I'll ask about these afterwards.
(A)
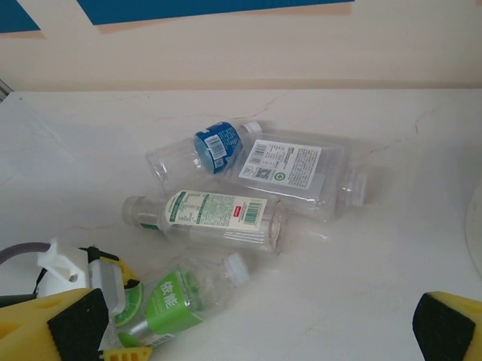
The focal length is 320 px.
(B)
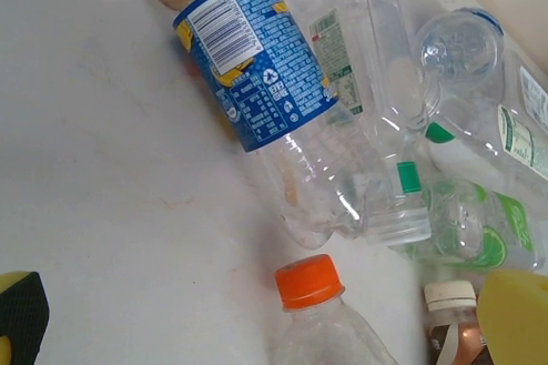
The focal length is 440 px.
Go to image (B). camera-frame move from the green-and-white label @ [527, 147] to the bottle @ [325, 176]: 18.2 cm to the left, 0.8 cm down and 13.2 cm back
